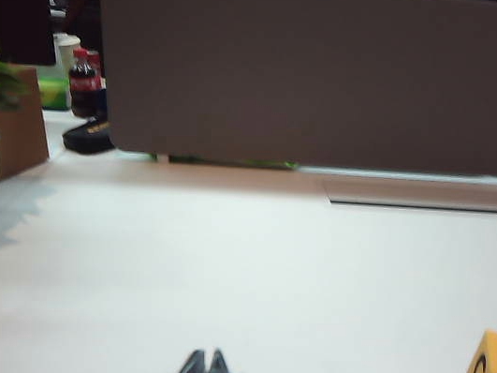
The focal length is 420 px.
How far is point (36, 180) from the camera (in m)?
0.741
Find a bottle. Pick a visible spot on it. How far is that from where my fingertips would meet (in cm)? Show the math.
Where the fingertips would meet: pixel (207, 367), depth ~ 9.5 cm
Bottle: pixel (84, 82), depth ~ 103.3 cm
Ahead = object depth - fingertip depth = 103.3 - 9.5 = 93.8 cm
Right of the fingertips ~ -39.0 cm
Down from the fingertips ~ -31.4 cm
Straight-line distance = sqrt(ahead**2 + right**2 + down**2) = sqrt(93.8**2 + (-39.0)**2 + (-31.4)**2) = 106.3 cm
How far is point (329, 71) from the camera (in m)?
0.765
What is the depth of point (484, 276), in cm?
58.1
